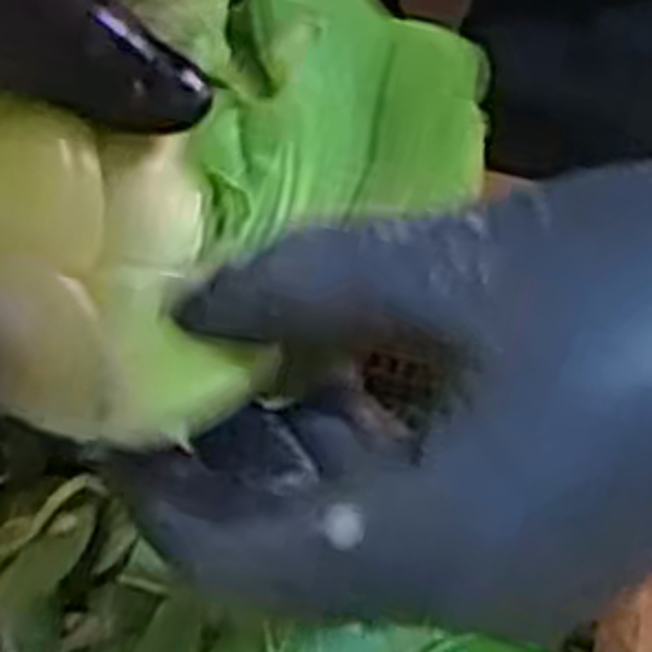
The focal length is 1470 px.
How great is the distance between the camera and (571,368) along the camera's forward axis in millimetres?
208

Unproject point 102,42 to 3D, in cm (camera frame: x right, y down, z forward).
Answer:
(-3.6, -4.6, 23.8)

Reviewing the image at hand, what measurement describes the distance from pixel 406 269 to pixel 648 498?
0.049 metres

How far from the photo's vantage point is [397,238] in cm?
22.0

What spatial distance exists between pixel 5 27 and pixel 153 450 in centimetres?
7.3

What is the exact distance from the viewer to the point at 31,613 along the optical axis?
763 mm

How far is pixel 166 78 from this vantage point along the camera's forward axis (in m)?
0.240

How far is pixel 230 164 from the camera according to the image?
26.5 centimetres

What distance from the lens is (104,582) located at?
30.59 inches

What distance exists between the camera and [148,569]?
30.69 inches

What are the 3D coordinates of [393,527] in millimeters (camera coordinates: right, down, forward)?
(10, 29, 210)

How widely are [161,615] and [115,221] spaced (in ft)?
1.806

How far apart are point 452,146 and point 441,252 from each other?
0.052 meters

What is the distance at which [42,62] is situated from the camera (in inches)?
9.31

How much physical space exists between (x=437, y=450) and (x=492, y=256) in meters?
0.029

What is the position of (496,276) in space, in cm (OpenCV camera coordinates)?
(2.5, -0.7, 21.2)

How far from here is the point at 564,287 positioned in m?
0.209

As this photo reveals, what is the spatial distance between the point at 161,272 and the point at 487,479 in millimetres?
70
